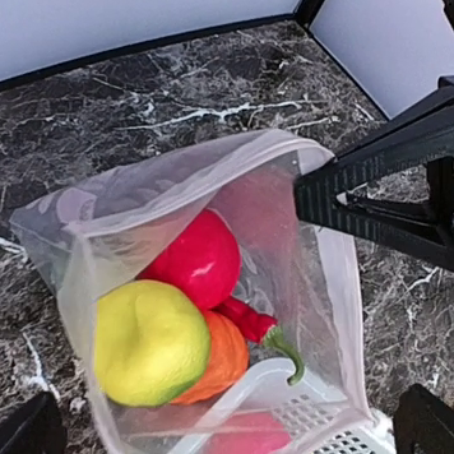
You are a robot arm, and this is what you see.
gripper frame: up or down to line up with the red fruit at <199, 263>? down
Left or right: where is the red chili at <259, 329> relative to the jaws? right
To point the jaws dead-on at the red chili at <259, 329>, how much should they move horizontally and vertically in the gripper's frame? right by 2.4 centimetres; down by 13.2 centimetres
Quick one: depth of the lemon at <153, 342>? approx. 21.2 centimetres
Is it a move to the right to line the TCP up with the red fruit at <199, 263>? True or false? false
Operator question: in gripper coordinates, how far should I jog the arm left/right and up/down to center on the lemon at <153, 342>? left by 3.7 centimetres; down by 7.3 centimetres
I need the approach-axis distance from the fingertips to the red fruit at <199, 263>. approx. 16.5 centimetres
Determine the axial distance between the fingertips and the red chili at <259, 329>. approx. 17.4 centimetres
